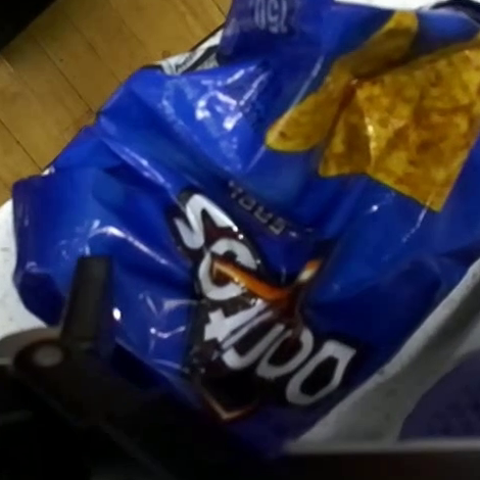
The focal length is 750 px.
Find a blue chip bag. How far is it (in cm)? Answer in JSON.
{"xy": [302, 169], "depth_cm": 16.1}
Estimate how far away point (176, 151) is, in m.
0.179
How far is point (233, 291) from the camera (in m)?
0.175
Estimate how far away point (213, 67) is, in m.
0.174
